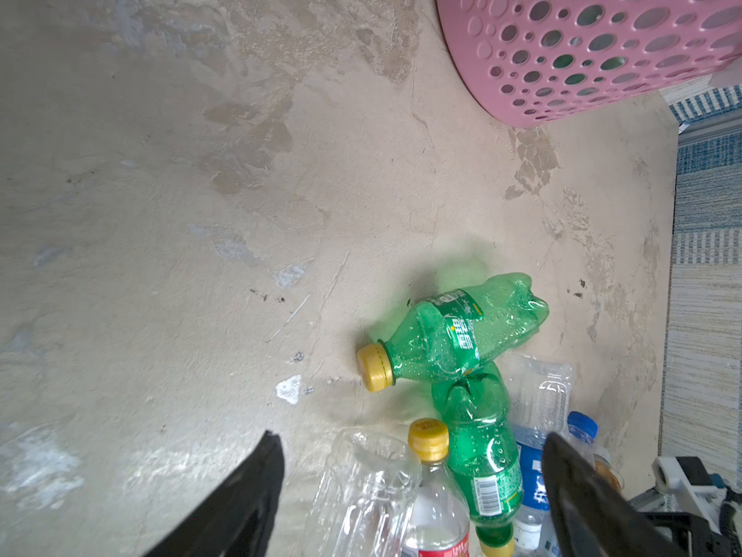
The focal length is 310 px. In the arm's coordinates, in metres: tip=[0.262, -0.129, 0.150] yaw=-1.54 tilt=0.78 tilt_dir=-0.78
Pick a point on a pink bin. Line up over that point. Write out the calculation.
Pink bin: pixel (611, 58)
Where the gripper would land: (286, 361)
Error right in the image ≈ 0.186 m
Error up in the image ≈ 0.196 m
Image right, in the arm's axes = (cos(yaw), sin(yaw)) = (cos(-1.54), sin(-1.54)) = (0.031, -1.000)
Image up, in the arm's axes = (-sin(yaw), cos(yaw)) = (1.000, 0.031)
Move = error right × image right + error up × image up = 0.186 × (0.031, -1.000) + 0.196 × (1.000, 0.031) = (0.202, -0.180) m
New position = tip + move = (0.262, -0.129) + (0.202, -0.180) = (0.464, -0.309) m
Distance to move = √(0.202² + (-0.180)²) = 0.271 m
Lined up before the move (within 0.02 m)? 0.271 ≥ 0.02, so no
